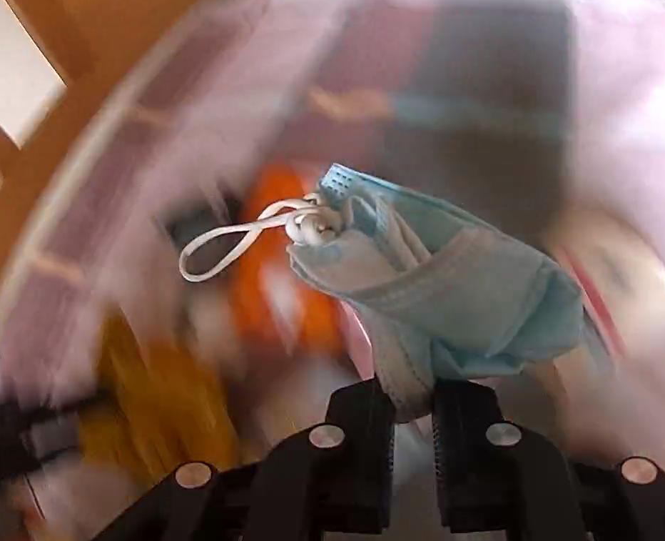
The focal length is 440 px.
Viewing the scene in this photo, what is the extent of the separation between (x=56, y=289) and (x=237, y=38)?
1.254ft

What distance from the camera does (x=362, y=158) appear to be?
1.120 ft

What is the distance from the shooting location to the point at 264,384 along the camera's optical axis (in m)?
0.281

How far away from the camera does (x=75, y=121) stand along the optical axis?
0.464 metres

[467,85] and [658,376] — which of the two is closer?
[658,376]

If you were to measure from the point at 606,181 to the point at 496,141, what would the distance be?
0.298 ft

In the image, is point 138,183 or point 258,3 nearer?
point 138,183

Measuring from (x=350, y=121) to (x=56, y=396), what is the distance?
0.373 metres

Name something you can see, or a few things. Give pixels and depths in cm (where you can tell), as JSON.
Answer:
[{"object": "crumpled blue disposable face mask", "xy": [442, 276]}, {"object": "striped bedsheet", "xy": [636, 148], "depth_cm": 26.2}]

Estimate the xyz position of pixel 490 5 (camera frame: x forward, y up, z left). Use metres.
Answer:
(0.395, 0.291, -0.163)

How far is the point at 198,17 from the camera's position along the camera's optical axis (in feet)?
1.891

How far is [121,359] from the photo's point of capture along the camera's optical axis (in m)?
0.262

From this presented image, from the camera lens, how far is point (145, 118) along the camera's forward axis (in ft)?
1.584

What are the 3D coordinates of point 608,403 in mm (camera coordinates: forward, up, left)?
(202, -78, -149)

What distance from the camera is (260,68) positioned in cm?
45.9

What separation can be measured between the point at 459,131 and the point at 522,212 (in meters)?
0.091

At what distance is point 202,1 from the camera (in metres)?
0.583

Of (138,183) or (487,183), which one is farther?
(138,183)
